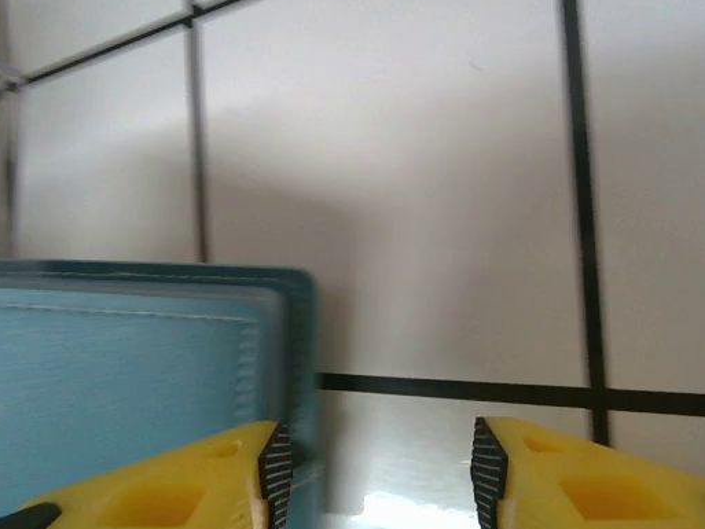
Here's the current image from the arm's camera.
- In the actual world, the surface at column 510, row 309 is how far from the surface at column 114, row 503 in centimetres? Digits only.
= 8
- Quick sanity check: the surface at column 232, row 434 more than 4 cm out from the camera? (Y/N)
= Y
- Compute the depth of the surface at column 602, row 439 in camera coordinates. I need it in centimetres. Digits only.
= 10
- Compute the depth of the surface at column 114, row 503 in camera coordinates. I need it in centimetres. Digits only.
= 7
